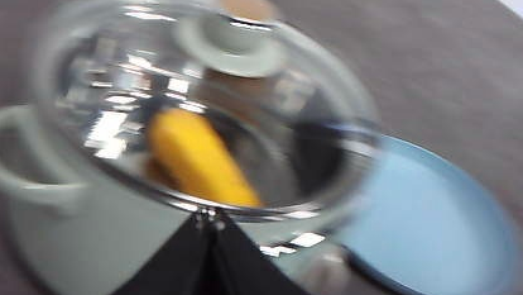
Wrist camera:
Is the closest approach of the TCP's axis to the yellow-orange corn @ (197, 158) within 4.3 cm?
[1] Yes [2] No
[2]
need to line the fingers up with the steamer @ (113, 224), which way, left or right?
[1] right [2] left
[2]
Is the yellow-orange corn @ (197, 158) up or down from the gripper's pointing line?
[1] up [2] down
[2]
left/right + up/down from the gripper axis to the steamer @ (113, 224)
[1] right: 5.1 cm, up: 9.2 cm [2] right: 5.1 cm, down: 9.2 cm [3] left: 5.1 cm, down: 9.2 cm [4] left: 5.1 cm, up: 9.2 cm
[3]
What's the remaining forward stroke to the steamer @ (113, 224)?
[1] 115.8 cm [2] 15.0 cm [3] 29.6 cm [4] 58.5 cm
[2]
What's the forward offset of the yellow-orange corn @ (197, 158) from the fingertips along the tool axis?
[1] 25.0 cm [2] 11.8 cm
[1]
